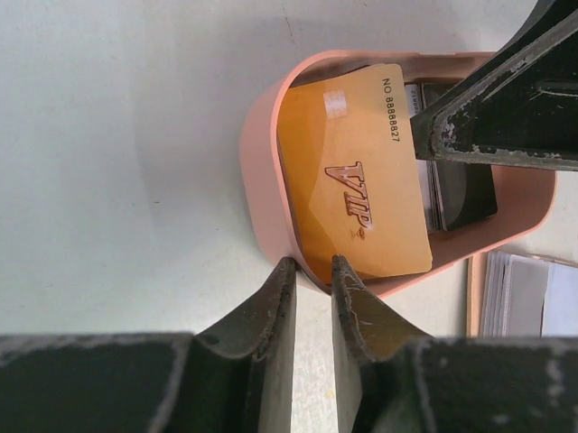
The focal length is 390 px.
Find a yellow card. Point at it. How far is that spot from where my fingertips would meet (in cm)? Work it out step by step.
Where the fingertips would meet: pixel (314, 264), depth ≈ 14.9 cm
Yellow card: pixel (346, 148), depth ≈ 16.3 cm
Ahead = object depth - fingertip depth = 16.3 - 14.9 = 1.4 cm
Right of the fingertips ≈ 1.3 cm
Down from the fingertips ≈ -4.7 cm
Total distance = sqrt(ahead^2 + right^2 + down^2) = sqrt(1.4^2 + 1.3^2 + (-4.7)^2) = 5.1 cm
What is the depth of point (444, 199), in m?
0.222
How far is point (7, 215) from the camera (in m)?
0.130
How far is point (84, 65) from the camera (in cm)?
14.2
